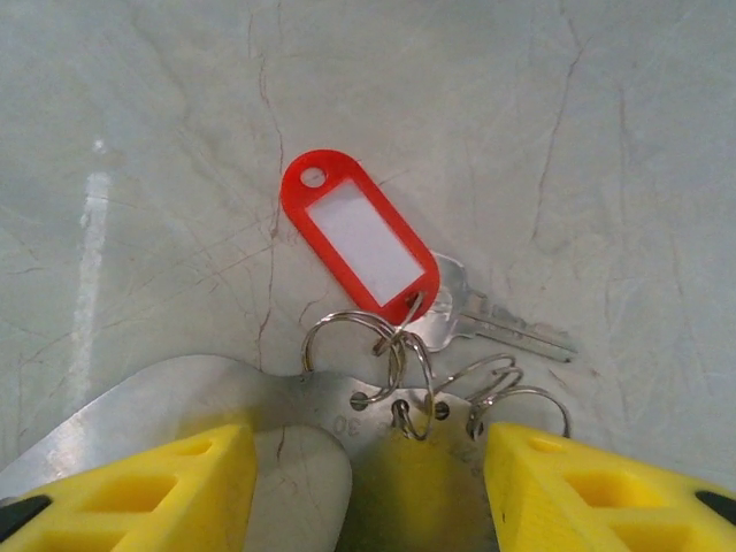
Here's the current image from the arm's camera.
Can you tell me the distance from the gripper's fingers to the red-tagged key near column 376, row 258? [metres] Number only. 0.044
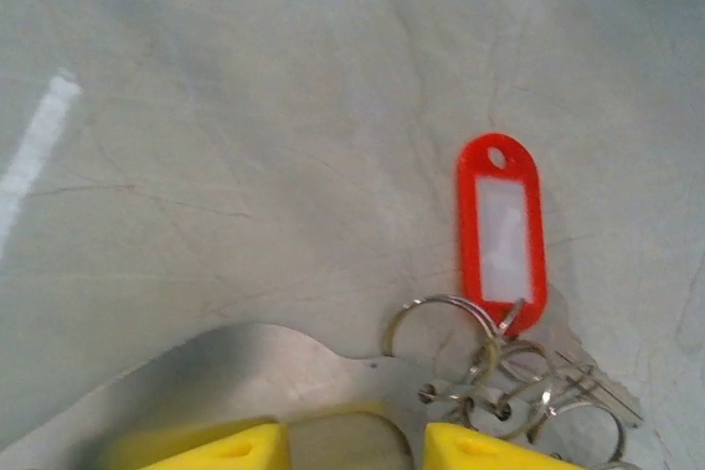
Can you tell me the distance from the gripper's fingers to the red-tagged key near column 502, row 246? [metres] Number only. 0.059
